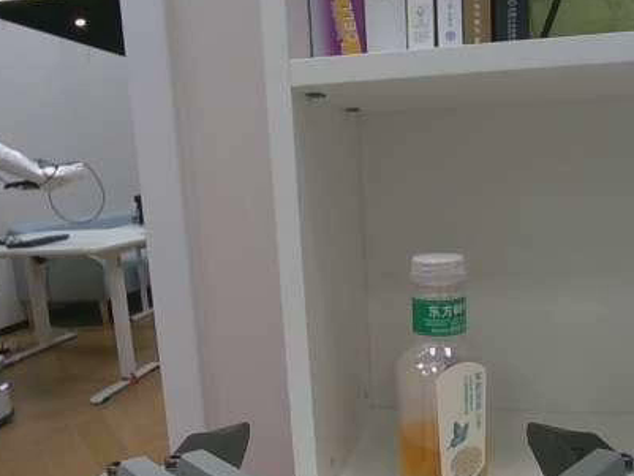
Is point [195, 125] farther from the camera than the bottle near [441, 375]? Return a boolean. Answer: True
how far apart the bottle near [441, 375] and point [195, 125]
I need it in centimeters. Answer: Best guess: 42.9 centimeters.
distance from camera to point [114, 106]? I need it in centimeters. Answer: The depth is 540.1 centimeters.
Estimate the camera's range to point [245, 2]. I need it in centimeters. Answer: Its depth is about 69.2 centimeters.
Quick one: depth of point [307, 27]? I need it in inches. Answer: Estimated at 18.9 inches.
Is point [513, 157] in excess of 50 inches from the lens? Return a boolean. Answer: False
